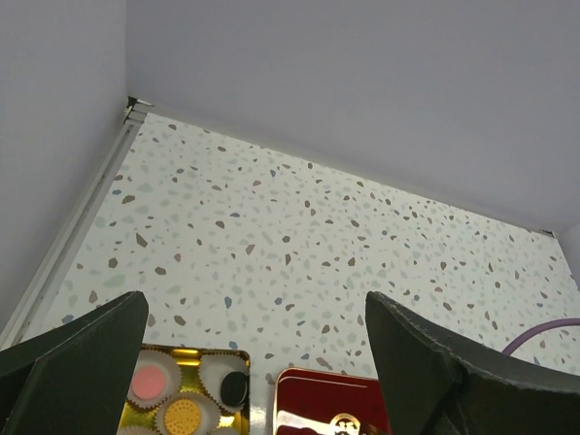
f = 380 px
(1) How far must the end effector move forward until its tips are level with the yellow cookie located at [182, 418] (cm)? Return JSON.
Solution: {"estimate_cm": 7.2}
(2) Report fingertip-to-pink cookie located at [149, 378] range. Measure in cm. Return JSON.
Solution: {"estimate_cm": 43.8}
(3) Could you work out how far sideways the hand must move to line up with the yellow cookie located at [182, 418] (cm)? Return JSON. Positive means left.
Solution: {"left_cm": 11.4}
